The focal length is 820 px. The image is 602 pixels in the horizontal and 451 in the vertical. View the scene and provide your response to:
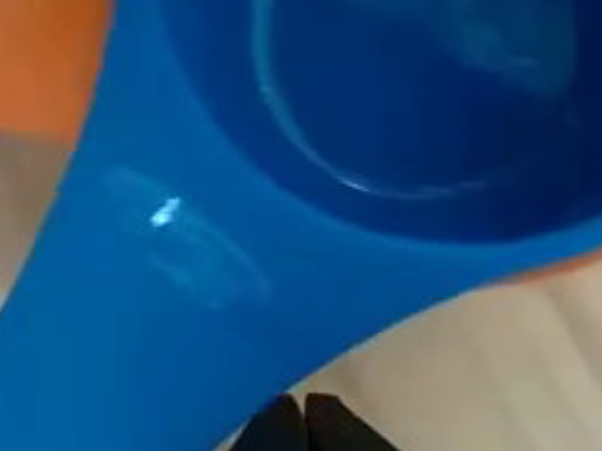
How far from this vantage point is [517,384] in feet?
0.487

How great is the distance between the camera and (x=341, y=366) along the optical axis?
150 millimetres

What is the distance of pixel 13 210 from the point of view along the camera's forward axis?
155 millimetres

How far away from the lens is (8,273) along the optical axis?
6.05 inches

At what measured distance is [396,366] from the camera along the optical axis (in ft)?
0.490

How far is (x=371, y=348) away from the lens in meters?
0.150

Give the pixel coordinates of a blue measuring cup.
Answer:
[515, 31]

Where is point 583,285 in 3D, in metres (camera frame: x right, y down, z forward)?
(0.050, 0.011, 0.149)

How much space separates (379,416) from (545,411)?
29 millimetres

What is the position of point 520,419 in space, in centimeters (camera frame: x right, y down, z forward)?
(3.9, 3.5, 14.8)

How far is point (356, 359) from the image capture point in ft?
0.492

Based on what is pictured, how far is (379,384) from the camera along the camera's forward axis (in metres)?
0.149
